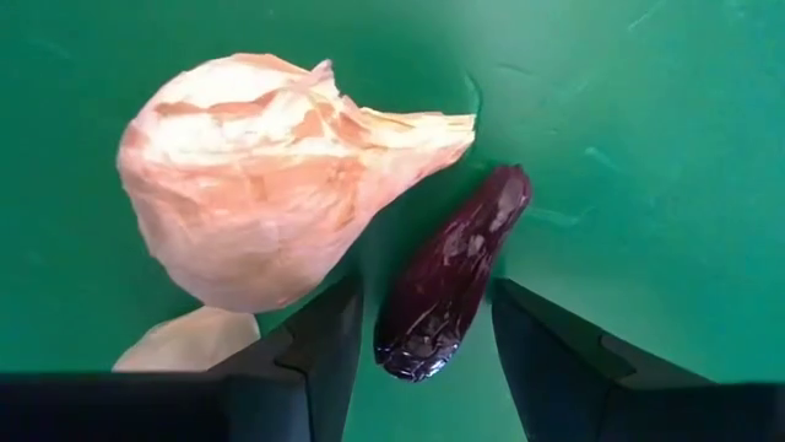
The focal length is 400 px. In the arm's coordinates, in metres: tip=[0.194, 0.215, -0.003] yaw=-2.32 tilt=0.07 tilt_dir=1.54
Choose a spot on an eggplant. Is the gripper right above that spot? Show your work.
Eggplant: at (432, 302)
Spot straight below the gripper: (431, 290)
Offset right in the picture: about 0.000 m
Offset up in the picture: about 0.009 m, ignoring height (the point only appears below the landing spot because of the viewpoint)
Picture right, in the arm's axes = (cos(yaw), sin(yaw)) = (cos(-2.32), sin(-2.32)) = (-0.681, -0.732)
Picture up, in the arm's axes = (-sin(yaw), cos(yaw)) = (0.732, -0.681)
Move = offset right * picture right + offset up * picture up = 0.000 * (-0.681, -0.732) + 0.009 * (0.732, -0.681) = (0.007, -0.006) m
Target = tip + move = (0.194, 0.215) + (0.007, -0.006) = (0.201, 0.209) m
Distance to move = sqrt(0.007^2 + (-0.006)^2) = 0.009 m
Lined up (within 0.02 m)? 0.009 < 0.02, so yes
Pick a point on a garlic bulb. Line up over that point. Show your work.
Garlic bulb: at (263, 166)
Spot straight below the gripper: (431, 290)
Offset right in the picture: about -0.029 m
Offset up in the picture: about 0.044 m
Picture right, in the arm's axes = (cos(yaw), sin(yaw)) = (cos(-2.32), sin(-2.32)) = (-0.681, -0.732)
Picture up, in the arm's axes = (-sin(yaw), cos(yaw)) = (0.732, -0.681)
Move = offset right * picture right + offset up * picture up = -0.029 * (-0.681, -0.732) + 0.044 * (0.732, -0.681) = (0.052, -0.009) m
Target = tip + move = (0.194, 0.215) + (0.052, -0.009) = (0.246, 0.206) m
Distance to move = sqrt(0.052^2 + (-0.009)^2) = 0.053 m
Lined up before the move (within 0.02 m)? 0.053 >= 0.02, so no
